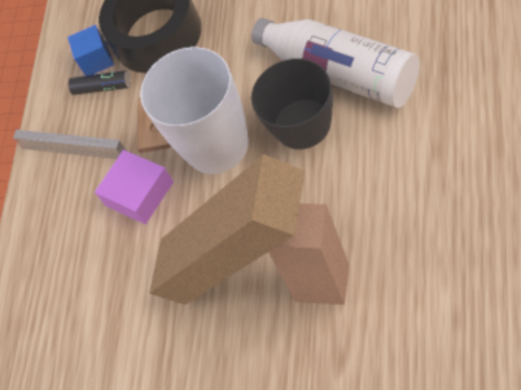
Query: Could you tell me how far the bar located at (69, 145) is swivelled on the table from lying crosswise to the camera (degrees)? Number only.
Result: 15
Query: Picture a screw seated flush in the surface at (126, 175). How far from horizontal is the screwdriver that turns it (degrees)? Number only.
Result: 90
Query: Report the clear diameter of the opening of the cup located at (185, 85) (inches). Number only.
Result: 3.6
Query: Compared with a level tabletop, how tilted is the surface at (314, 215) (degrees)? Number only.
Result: 0
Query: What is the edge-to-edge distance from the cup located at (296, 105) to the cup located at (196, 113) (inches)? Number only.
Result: 0.4
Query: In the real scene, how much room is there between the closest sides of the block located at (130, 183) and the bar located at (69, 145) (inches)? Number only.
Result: 0.5
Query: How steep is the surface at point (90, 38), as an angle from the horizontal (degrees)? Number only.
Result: 0
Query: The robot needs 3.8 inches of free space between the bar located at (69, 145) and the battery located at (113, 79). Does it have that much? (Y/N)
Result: N
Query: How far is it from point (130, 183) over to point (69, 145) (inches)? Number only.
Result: 4.2
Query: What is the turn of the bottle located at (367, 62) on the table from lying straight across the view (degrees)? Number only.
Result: 31
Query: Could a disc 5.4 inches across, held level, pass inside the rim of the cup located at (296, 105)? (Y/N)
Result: N
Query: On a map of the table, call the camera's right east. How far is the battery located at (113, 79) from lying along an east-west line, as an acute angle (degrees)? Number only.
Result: 1
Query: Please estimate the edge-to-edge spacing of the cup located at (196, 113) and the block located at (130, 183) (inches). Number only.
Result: 0.8
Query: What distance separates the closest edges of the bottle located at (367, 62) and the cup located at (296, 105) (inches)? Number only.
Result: 0.3
